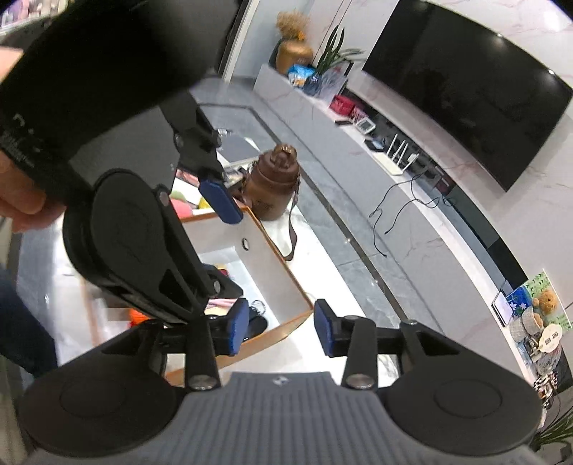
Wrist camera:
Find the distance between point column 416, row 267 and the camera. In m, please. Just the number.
1.290
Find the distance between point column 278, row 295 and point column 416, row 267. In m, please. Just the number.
1.098
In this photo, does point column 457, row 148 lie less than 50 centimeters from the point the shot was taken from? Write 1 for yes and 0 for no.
0
